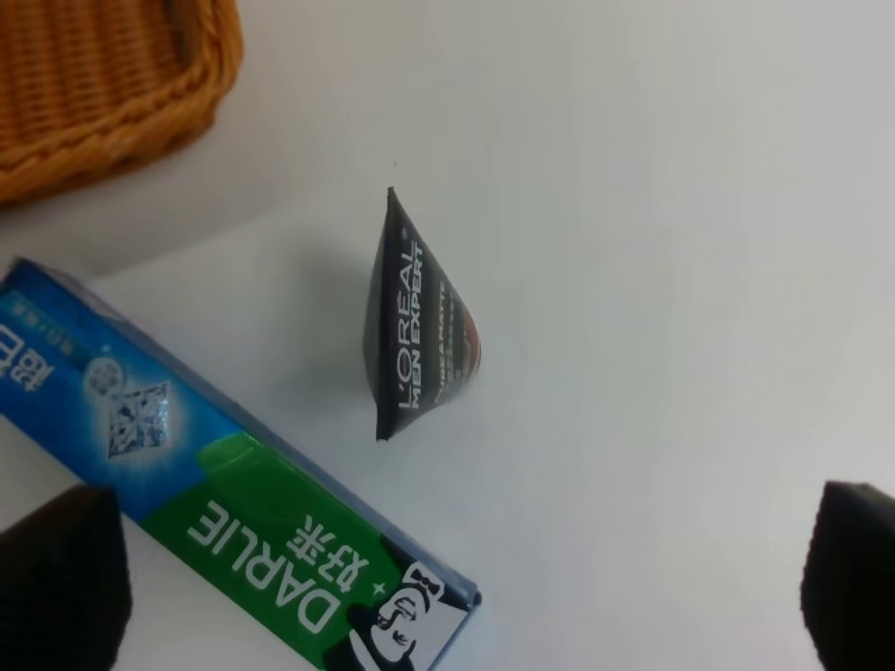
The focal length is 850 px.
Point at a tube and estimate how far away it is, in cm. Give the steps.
Position in the image: (417, 329)
Opposite edges: (397, 198), (431, 410)
Size in pixels = √((431 − 397)² + (410 − 198)²) = 215 px
Actual size ≈ 7.6 cm
Distance from the camera = focal length × actual size ÷ size in pixels = 850 × 7.6 ÷ 215 = 30.0 cm
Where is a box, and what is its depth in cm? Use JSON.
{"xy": [239, 537], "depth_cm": 33.6}
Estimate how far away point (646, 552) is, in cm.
36.5
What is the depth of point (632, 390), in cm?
37.4
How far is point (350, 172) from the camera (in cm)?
39.5
